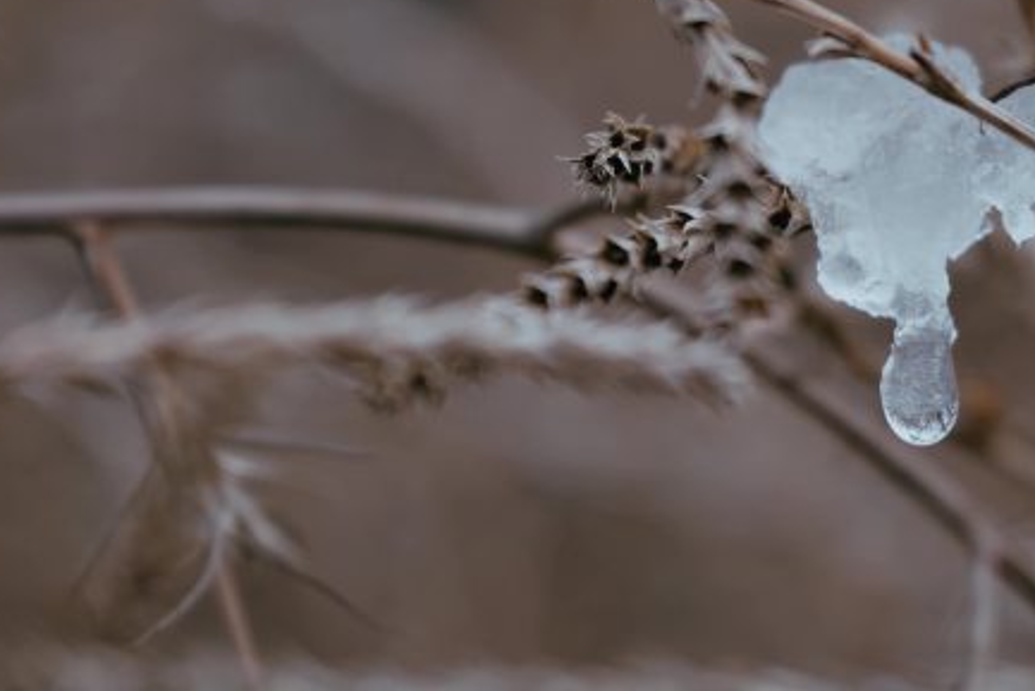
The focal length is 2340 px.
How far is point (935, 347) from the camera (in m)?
0.152
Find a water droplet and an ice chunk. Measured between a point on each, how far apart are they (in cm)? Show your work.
Water droplet: pixel (921, 383), depth ~ 15.2 cm
Ice chunk: pixel (907, 204), depth ~ 15.5 cm
Gap in the image plane ~ 1.2 cm
Depth gap = 15.5 - 15.2 = 0.3 cm
Distance = sqrt(gap in the image plane**2 + depth gap**2) = sqrt(1.2**2 + 0.3**2) = 1.2 cm
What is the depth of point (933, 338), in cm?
15.2
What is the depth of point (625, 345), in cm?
17.1
